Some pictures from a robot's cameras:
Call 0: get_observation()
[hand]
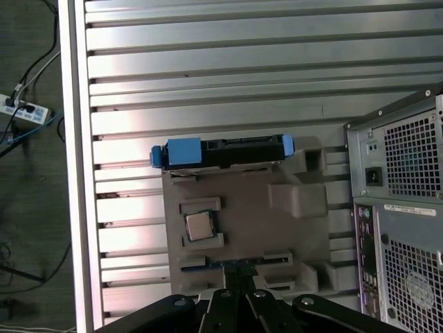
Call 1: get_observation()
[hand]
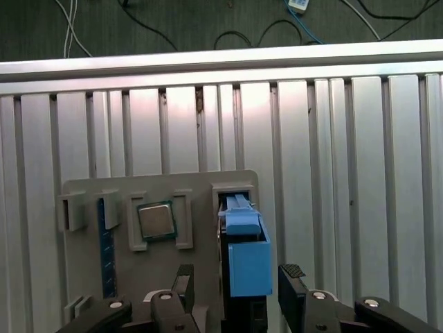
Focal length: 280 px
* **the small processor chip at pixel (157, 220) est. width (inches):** 1.4
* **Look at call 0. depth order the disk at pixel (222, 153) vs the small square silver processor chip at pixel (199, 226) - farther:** small square silver processor chip
